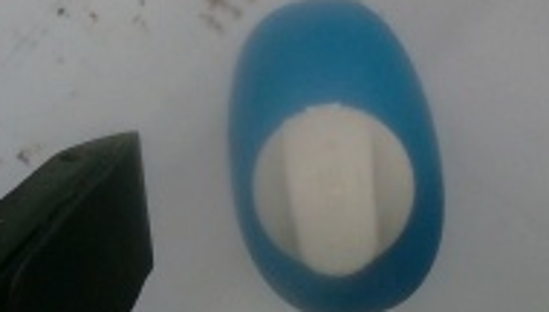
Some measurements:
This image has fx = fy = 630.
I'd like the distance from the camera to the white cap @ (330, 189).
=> 11.9 cm.
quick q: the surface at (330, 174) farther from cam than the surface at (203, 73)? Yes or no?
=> No.
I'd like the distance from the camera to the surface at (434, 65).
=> 30.9 cm.
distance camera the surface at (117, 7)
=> 32.7 cm.
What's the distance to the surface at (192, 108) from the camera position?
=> 32.4 cm.
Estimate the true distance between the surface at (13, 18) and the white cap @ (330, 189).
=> 26.9 cm.
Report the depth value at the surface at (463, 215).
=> 31.0 cm.
